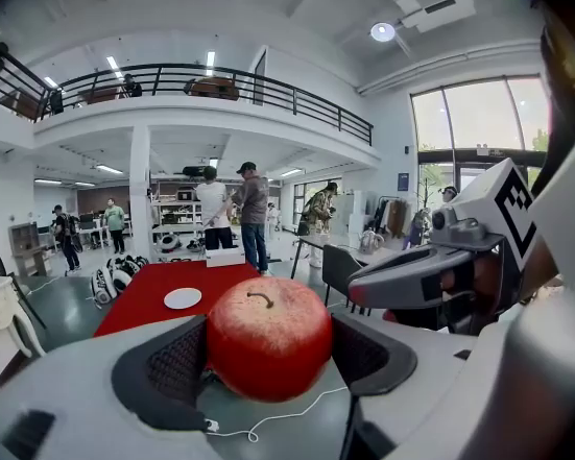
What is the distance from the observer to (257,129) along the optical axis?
243.3 cm

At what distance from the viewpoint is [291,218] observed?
6459mm

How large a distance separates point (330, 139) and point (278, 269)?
2960 mm

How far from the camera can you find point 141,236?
1.80 metres

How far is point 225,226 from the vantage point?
196.0cm

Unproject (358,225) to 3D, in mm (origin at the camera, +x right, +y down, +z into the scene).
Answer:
(2011, -130, 4342)

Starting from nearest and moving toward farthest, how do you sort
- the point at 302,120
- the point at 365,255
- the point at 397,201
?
the point at 365,255 < the point at 302,120 < the point at 397,201

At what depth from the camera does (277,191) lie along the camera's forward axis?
6270 millimetres

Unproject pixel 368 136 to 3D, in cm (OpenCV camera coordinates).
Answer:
(247.0, -280.7, 417.5)

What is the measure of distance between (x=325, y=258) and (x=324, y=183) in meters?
5.23

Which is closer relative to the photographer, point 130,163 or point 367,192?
point 130,163

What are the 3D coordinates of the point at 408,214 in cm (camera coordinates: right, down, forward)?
(292.0, -40.3, 338.0)

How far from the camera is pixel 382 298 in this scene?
0.11 metres

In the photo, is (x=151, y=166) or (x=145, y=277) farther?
(x=151, y=166)

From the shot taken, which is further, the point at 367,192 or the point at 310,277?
the point at 367,192

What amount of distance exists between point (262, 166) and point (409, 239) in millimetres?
5059

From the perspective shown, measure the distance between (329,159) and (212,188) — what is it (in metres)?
4.00

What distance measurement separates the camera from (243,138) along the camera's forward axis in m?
3.22

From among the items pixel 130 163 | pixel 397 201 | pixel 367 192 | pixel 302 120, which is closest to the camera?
pixel 130 163

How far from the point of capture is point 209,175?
1.86 meters

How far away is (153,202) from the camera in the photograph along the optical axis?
1.90m

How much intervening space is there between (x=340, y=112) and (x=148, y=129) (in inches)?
165.71

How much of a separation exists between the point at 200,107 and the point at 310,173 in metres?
4.93
